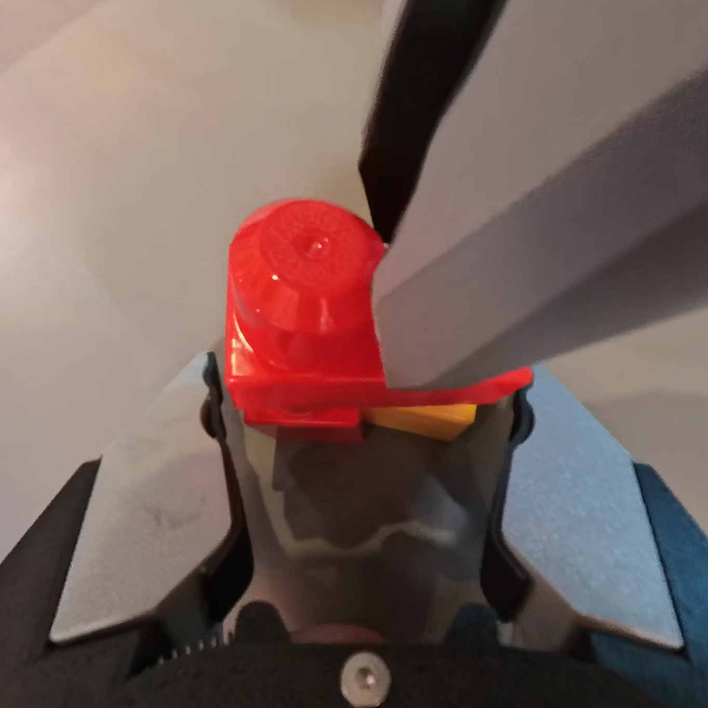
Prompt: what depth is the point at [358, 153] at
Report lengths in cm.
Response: I'd say 18.6 centimetres.

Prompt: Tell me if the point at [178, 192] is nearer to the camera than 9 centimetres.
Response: No.

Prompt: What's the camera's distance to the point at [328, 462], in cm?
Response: Its depth is about 14.5 centimetres.

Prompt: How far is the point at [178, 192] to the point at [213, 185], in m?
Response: Around 0.015 metres.

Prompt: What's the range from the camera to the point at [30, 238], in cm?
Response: I'd estimate 18.3 centimetres.

